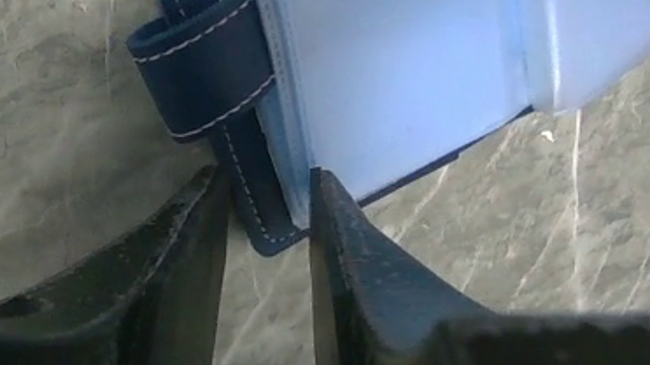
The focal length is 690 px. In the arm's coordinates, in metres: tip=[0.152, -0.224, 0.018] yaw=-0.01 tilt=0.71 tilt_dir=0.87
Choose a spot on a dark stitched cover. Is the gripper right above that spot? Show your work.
Dark stitched cover: at (207, 69)
Going straight down, the gripper lands at: (290, 181)
Offset right in the picture ≈ -0.022 m
Offset up in the picture ≈ 0.032 m
Picture right, in the arm's axes = (cos(yaw), sin(yaw)) = (cos(-0.01), sin(-0.01)) = (1.000, -0.010)
Picture up, in the arm's axes = (-sin(yaw), cos(yaw)) = (0.010, 1.000)
Move = offset right × picture right + offset up × picture up = -0.022 × (1.000, -0.010) + 0.032 × (0.010, 1.000) = (-0.022, 0.032) m
Target = tip + move = (0.152, -0.224) + (-0.022, 0.032) = (0.130, -0.192) m
Distance to move = √((-0.022)² + 0.032²) = 0.039 m
Lined up (within 0.02 m)? 0.039 ≥ 0.02, so no
